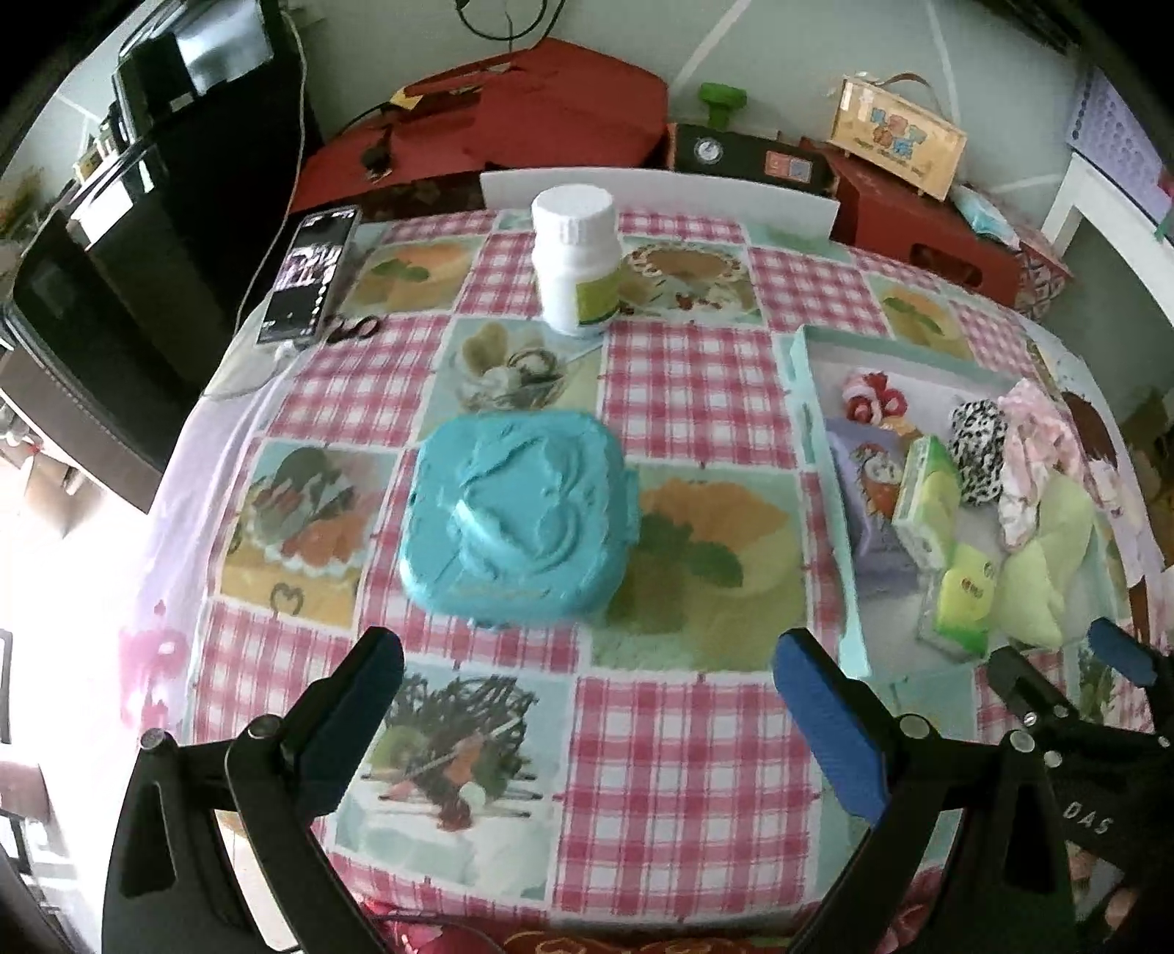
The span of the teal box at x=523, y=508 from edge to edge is 84 millimetres.
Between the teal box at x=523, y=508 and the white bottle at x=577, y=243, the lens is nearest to the teal box.
